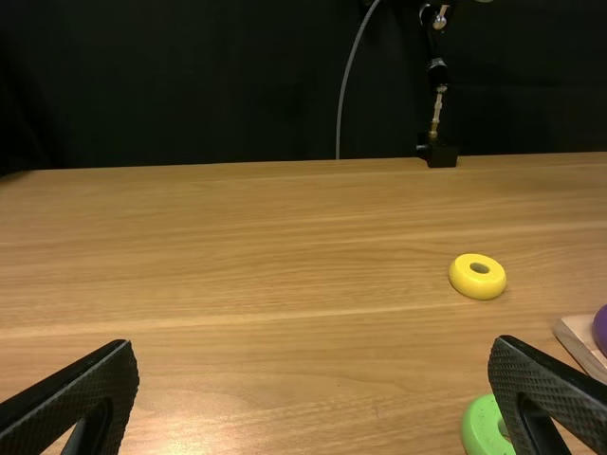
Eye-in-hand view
**Distance of the spot at pixel (458, 219) relative to the spot at pixel (138, 109)? Measure in mm. No need to be exact.**
544 millimeters

**How far apart are the spot at pixel (320, 345) and the spot at pixel (314, 175) in real space, point to point? Measure in mm. No need to be exact.**
320 millimeters

**Checking: how far is the spot at pixel (320, 345) from my camera right now? Measure in mm. No need to be exact.**
283 millimeters

